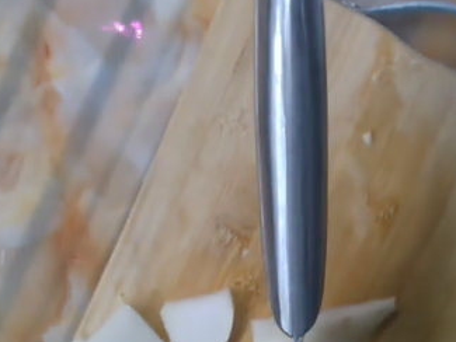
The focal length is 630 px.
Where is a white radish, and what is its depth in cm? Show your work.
Pixel: (197, 317)
Edge pixels: (170, 340), (231, 326)
Apparent size = sqrt((231 - 170)^2 + (340 - 326)^2) = 63 px
Actual size ≈ 3.1 cm
Distance from the camera = focal length * actual size / apparent size = 630 * 3.1 / 63 = 31.0 cm
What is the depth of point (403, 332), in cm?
32.0
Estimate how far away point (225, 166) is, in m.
0.303
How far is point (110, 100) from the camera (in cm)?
31.1
